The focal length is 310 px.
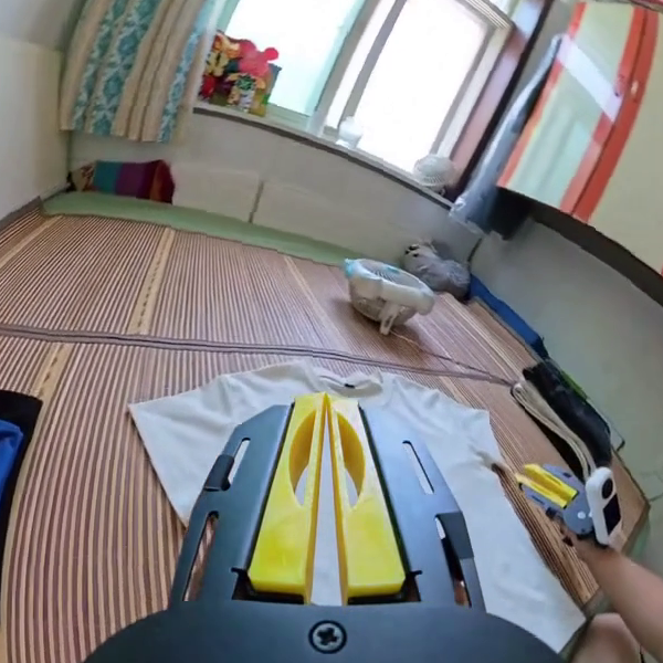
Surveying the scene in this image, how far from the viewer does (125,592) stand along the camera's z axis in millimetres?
272

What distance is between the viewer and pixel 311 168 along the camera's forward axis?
6.792 feet

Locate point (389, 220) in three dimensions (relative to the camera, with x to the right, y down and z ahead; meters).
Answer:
(0.469, -0.915, 2.488)

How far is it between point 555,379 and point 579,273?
4.733ft

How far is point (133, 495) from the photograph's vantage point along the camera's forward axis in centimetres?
40.8

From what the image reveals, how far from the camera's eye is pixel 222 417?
61.4cm

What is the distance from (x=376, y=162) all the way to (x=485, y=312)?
1.429 metres

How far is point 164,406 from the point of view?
0.596 meters

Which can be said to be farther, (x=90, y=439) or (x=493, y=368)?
(x=493, y=368)

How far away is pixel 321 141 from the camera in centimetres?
197.7

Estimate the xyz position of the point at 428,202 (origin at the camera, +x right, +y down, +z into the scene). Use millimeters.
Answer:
(807, -1107, 2509)

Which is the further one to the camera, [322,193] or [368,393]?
[322,193]

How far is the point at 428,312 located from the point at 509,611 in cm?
114.3

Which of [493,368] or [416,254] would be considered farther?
[416,254]

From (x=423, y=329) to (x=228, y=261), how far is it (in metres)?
1.025

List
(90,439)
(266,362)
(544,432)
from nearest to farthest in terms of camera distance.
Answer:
1. (90,439)
2. (266,362)
3. (544,432)

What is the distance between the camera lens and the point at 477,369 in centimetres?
145.7

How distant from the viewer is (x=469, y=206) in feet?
7.180

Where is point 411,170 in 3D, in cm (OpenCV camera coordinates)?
(70.2, -144.3, 258.7)

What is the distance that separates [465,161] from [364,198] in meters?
1.080

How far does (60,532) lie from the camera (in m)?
0.295

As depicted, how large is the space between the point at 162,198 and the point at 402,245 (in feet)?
6.193

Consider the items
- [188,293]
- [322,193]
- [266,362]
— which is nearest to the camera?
[266,362]
